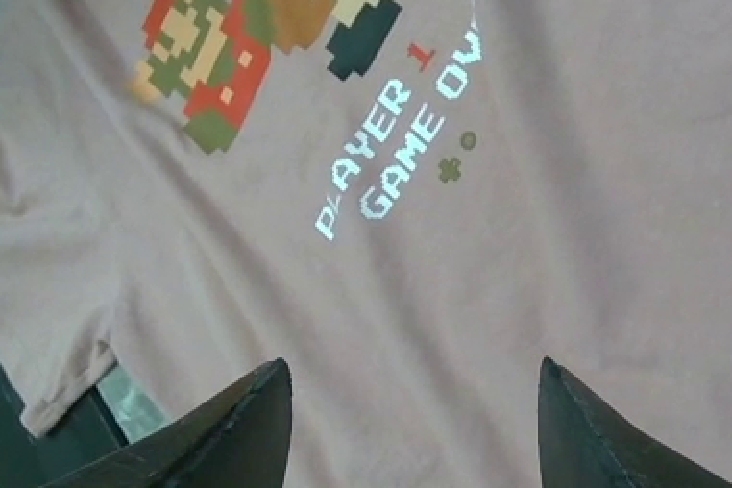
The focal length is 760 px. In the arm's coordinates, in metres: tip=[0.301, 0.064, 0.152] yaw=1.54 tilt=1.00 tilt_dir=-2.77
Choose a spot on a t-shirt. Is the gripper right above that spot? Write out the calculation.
T-shirt: at (404, 114)
Spot straight below the gripper: (635, 344)
Error right in the picture ≈ -0.099 m
Error up in the picture ≈ 0.094 m
Picture right, in the arm's axes = (cos(yaw), sin(yaw)) = (cos(1.54), sin(1.54)) = (0.031, 1.000)
Picture up, in the arm's axes = (-sin(yaw), cos(yaw)) = (-1.000, 0.031)
Move = error right × picture right + error up × picture up = -0.099 × (0.031, 1.000) + 0.094 × (-1.000, 0.031) = (-0.097, -0.096) m
New position = tip + move = (0.301, 0.064) + (-0.097, -0.096) = (0.204, -0.032) m
Length of the move = √((-0.097)² + (-0.096)²) = 0.136 m
Lined up (within 0.02 m)? 0.136 ≥ 0.02, so no
